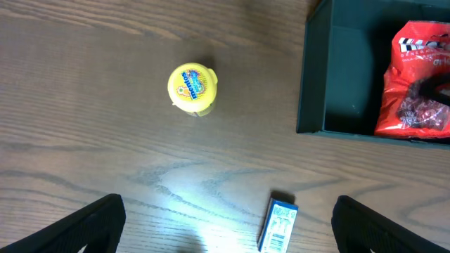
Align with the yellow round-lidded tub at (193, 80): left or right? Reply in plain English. Relative to the end effector, the yellow round-lidded tub at (193, 80) falls on the left.
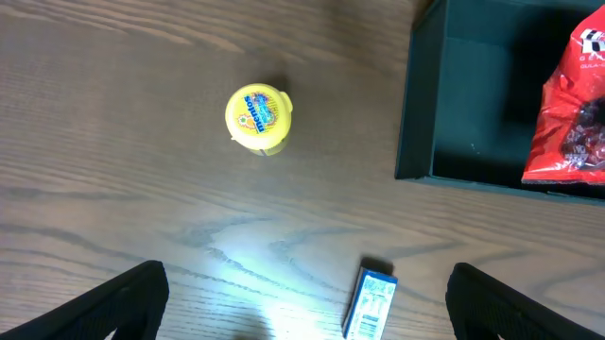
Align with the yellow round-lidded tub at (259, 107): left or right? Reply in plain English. Relative to the end effector, the yellow round-lidded tub at (259, 107) falls on the left.
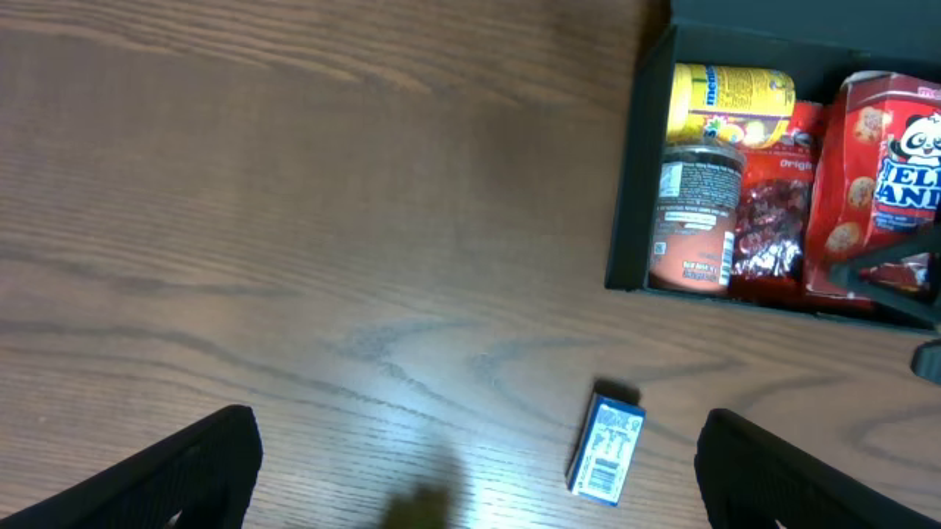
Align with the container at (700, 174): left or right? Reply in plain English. Relative to the end effector, the container at (700, 174) falls on the right.
